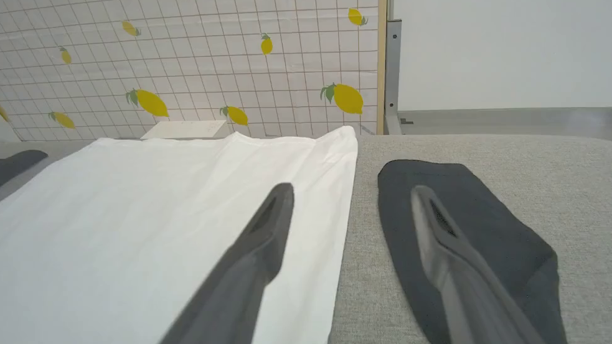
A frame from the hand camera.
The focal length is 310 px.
The depth of point column 25, row 162 is 41.4 centimetres.
The distance from the camera to point column 34, row 33 comes out to 90.4 centimetres.
The distance from the camera to point column 581, row 107 comes out to 90.9 centimetres.
From point column 25, row 162 to point column 581, row 107 it is 138.3 centimetres.
The camera sees point column 236, row 331 at a depth of 6.6 centimetres.
The estimated depth of point column 76, row 20 from the camera is 86.0 centimetres.
The z-distance from the camera to point column 277, row 322 is 18.5 centimetres.
In the real scene, point column 277, row 322 and point column 236, row 331 are separated by 13.1 centimetres, point to point.
